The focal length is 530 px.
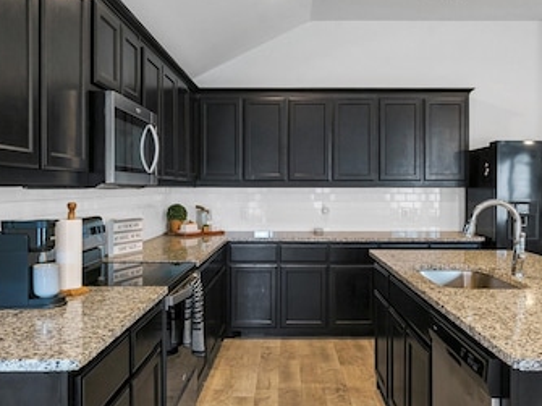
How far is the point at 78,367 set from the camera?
1397 mm

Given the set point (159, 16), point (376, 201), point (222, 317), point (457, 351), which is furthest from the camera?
point (376, 201)

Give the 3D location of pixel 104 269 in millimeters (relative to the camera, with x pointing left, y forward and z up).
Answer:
(879, 2849, -350)

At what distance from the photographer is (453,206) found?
524 cm

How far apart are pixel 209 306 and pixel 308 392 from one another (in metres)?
0.88

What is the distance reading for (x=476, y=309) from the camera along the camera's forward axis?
1.79 m

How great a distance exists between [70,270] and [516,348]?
1.67m

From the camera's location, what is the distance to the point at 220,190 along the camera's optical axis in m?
5.30

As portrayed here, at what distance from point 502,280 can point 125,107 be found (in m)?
1.96

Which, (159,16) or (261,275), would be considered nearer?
(159,16)

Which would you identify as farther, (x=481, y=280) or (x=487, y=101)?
(x=487, y=101)

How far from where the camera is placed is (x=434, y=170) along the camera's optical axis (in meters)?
4.91

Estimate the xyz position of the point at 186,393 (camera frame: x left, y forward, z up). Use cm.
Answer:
(44, 281, -100)

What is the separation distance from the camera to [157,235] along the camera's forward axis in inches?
187

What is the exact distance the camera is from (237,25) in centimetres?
430

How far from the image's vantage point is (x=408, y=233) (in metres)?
5.02

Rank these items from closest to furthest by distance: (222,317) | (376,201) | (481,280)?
(481,280) → (222,317) → (376,201)

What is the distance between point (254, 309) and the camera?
15.4 ft

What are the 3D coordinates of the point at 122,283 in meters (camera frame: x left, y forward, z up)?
(0.67, 2.44, -0.37)

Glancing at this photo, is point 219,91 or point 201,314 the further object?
point 219,91

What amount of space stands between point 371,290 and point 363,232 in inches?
29.5

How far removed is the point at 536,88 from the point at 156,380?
476 cm

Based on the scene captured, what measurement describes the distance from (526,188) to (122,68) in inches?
132
